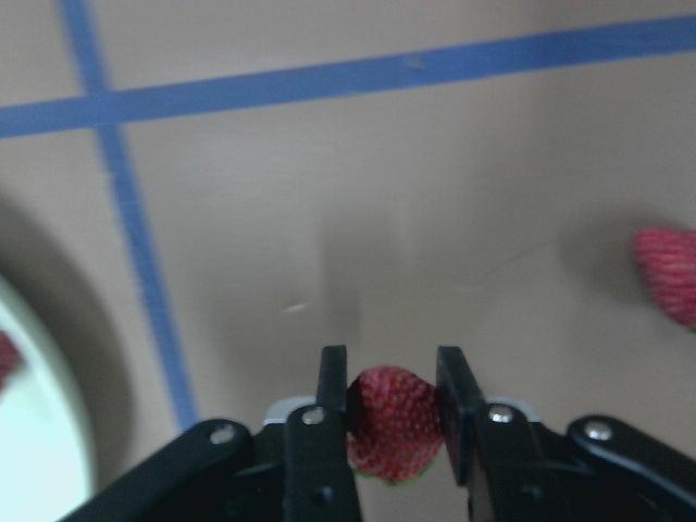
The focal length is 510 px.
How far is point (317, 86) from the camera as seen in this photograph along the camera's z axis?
15.6 cm

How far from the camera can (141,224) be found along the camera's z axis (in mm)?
173

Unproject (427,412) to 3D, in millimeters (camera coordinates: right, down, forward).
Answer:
(20, 43, 141)

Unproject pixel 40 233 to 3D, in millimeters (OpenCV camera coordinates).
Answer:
(-109, -9, 175)

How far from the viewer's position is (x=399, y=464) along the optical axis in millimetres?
138

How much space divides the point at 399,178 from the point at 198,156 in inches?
2.58

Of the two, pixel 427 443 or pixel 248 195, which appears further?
pixel 248 195

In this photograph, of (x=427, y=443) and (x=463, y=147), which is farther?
(x=463, y=147)

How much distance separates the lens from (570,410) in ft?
0.607

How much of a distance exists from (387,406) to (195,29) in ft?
0.407

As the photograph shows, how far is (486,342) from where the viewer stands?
0.586 feet

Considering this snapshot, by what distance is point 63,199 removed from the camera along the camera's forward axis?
0.172 m

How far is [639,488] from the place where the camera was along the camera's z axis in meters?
0.092

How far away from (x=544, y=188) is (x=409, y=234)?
0.045 meters

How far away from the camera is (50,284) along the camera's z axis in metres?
0.181

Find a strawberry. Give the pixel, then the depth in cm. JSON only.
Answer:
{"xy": [393, 423], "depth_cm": 13.6}

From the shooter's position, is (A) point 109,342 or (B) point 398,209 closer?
(B) point 398,209

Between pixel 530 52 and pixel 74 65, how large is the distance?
0.458 ft
